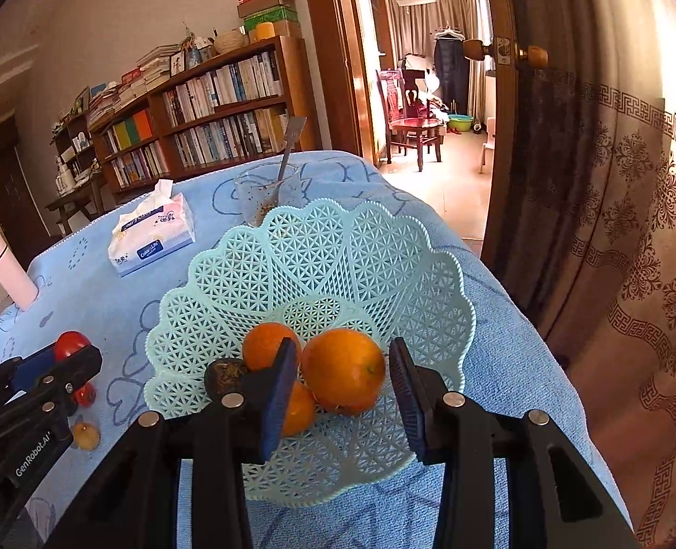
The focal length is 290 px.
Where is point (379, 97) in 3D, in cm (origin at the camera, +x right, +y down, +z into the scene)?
(36.8, -157.2, 220.8)

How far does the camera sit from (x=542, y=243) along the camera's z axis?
80.2 cm

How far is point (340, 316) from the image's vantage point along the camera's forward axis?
0.718 ft

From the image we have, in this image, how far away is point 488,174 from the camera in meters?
2.270

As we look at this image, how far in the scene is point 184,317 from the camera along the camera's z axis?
0.668 feet

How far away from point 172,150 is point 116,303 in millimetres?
1440

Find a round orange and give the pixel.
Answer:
[344,371]

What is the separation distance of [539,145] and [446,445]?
950mm

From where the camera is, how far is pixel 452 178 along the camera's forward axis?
226.9 centimetres

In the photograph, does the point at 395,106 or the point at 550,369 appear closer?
the point at 550,369

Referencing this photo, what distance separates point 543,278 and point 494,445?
40.89 inches

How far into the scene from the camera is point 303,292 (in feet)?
0.796

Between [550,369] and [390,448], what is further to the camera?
[550,369]

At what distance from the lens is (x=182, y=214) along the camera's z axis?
13.21 inches

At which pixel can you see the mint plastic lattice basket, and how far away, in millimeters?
[438,295], 170 millimeters

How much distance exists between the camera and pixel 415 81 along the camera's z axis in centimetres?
234.0

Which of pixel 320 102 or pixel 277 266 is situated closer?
pixel 277 266

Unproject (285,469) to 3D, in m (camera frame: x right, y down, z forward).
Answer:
(-0.028, 0.104, 0.127)

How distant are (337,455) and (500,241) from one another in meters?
0.656
